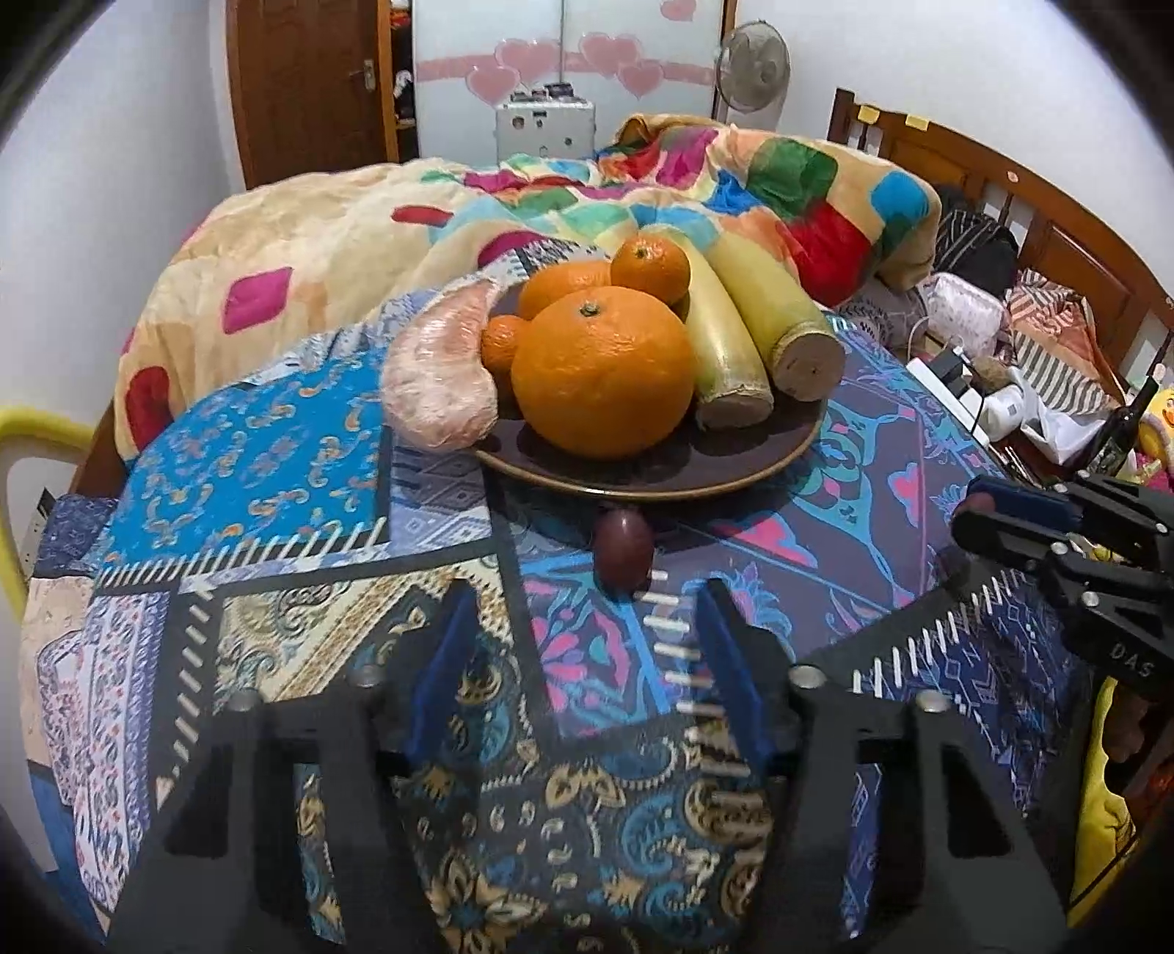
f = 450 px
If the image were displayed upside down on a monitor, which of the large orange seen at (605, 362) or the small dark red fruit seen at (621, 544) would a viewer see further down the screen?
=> the large orange
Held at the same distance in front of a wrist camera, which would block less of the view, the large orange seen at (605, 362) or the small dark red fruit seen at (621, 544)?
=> the small dark red fruit
